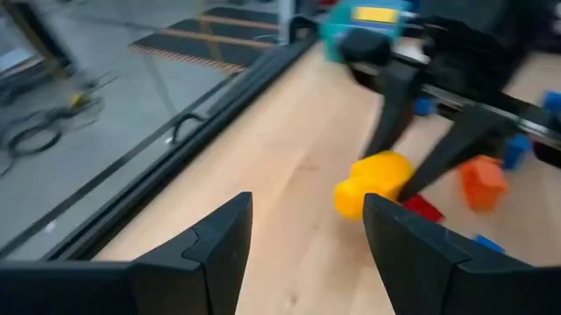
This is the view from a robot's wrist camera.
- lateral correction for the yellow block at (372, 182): 2.0 inches to the right.
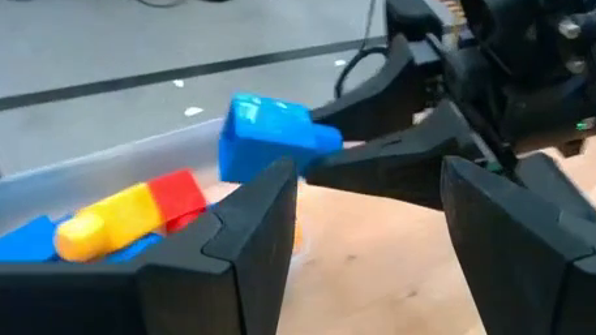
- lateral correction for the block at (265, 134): 1.5 inches to the left.
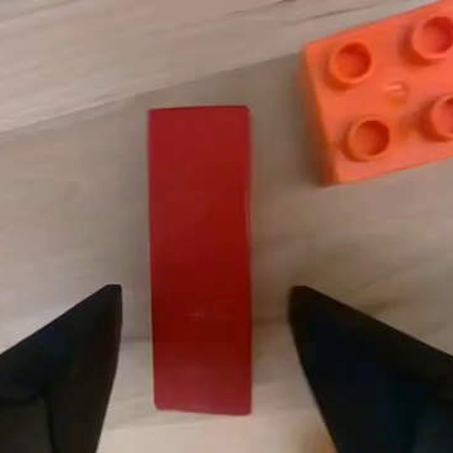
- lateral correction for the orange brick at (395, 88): 1.3 inches to the right.
